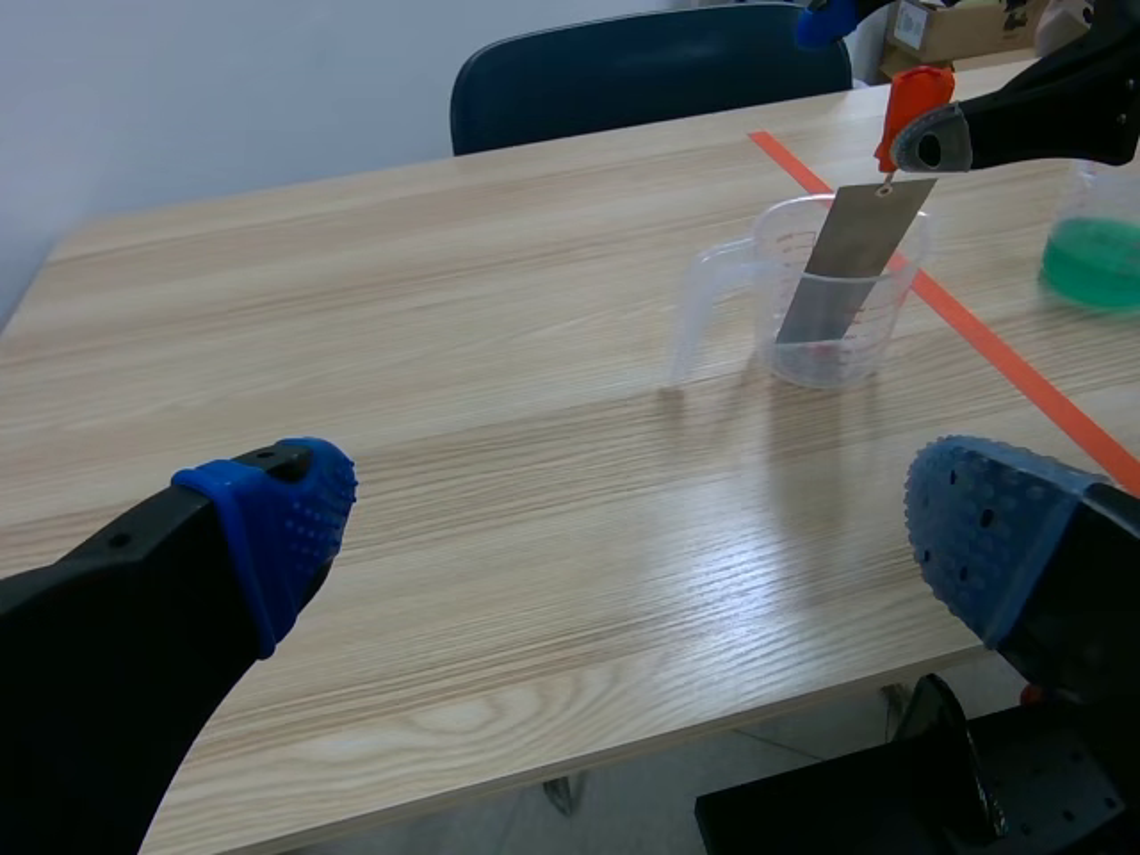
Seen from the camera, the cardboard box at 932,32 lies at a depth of 2149 millimetres.
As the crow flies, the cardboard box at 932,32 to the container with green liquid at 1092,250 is 2209 millimetres.
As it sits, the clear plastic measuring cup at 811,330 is 83 millimetres tall.
